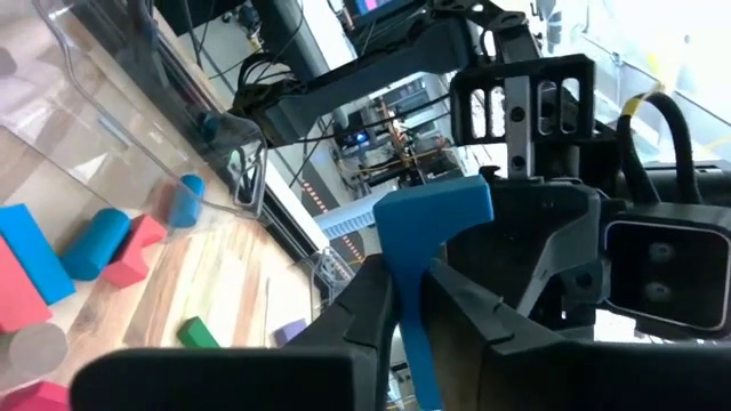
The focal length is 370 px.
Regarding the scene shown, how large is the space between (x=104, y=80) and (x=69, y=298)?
0.25 m

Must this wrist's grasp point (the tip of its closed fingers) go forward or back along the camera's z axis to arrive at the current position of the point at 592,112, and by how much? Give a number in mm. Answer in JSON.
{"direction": "forward", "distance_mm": 36}

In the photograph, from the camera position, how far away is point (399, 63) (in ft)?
1.57

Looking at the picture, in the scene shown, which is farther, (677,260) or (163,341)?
(163,341)

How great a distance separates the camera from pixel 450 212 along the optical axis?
3.57 inches

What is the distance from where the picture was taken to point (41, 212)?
293 mm

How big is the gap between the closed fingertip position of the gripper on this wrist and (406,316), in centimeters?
1.5

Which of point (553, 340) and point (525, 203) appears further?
point (525, 203)

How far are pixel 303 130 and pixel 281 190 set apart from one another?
0.23 meters

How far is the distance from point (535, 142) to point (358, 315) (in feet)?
0.41

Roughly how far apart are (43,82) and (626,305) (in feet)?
1.57

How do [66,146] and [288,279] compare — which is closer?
[66,146]

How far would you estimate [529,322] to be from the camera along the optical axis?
6.5 cm

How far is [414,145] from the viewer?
4.16m

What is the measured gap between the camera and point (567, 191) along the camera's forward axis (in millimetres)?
137

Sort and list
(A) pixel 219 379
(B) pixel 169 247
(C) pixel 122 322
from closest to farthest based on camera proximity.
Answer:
(A) pixel 219 379 < (C) pixel 122 322 < (B) pixel 169 247

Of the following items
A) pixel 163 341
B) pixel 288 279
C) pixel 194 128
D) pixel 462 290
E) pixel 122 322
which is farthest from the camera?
pixel 288 279

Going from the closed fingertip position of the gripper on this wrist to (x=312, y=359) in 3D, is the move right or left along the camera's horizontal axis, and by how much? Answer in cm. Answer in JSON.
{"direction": "left", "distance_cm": 1.6}

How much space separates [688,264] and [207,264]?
458 mm

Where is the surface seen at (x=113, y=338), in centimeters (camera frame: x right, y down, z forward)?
(-21.8, 11.1, 30.9)

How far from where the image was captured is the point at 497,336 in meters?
0.06

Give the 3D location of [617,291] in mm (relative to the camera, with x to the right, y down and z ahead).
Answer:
(115, 39, 171)

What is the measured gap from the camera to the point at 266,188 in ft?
2.21

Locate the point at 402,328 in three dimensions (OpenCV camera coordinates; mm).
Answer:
(8, 32, 99)

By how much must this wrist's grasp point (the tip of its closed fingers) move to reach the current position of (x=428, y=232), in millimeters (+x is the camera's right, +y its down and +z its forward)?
(4, -12, -17)

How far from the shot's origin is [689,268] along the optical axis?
0.15 m

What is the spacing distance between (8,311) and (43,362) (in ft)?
0.21
